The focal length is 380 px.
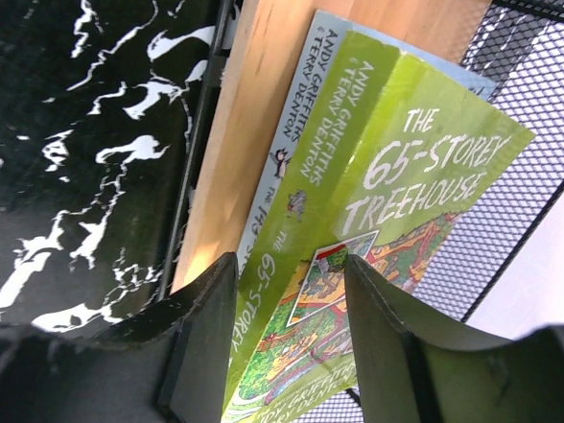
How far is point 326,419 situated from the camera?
1.301 ft

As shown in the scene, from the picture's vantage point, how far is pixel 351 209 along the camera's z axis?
0.125m

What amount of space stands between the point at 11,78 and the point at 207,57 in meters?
0.056

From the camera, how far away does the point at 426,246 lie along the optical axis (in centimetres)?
20.2

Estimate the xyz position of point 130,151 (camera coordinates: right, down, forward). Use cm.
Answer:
(-5.1, -2.0, 12.8)

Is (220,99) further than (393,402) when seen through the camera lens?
Yes

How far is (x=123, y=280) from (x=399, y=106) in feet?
0.419

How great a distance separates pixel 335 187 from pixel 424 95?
4.1cm

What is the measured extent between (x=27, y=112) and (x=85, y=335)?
102 millimetres

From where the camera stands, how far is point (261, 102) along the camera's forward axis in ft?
0.440

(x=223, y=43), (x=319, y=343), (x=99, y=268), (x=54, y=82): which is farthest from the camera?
(x=319, y=343)

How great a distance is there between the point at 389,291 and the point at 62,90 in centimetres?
10.5

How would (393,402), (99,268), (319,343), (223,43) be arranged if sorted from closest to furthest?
1. (393,402)
2. (223,43)
3. (99,268)
4. (319,343)

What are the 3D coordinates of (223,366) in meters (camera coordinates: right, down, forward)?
(-0.018, 0.048, 0.117)

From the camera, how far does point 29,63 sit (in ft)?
0.316

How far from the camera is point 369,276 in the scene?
0.112m

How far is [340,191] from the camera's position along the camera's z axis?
11.6 centimetres

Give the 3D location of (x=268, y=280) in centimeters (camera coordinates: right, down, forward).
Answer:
(-0.5, 2.5, 13.8)

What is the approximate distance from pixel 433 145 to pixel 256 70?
0.228 feet

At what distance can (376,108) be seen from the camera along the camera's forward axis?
4.23 inches

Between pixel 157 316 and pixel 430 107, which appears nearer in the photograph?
pixel 157 316

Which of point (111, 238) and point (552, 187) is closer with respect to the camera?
point (111, 238)

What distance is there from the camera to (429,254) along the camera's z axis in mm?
215
